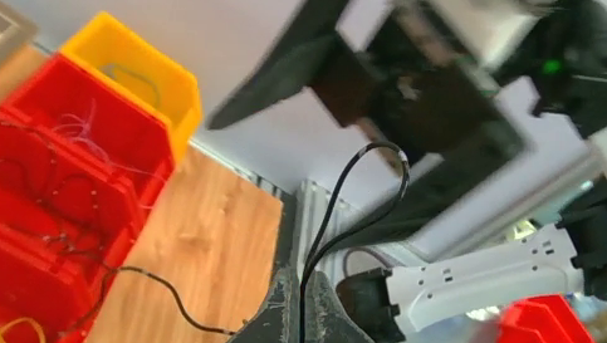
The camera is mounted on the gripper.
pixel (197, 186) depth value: 73.6 cm
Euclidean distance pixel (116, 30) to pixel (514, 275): 55.7 cm
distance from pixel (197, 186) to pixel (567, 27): 51.2 cm
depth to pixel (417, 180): 28.4 cm
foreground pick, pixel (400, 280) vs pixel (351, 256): pixel (400, 280)
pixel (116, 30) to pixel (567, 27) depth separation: 36.6 cm
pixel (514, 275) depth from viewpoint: 54.0 cm
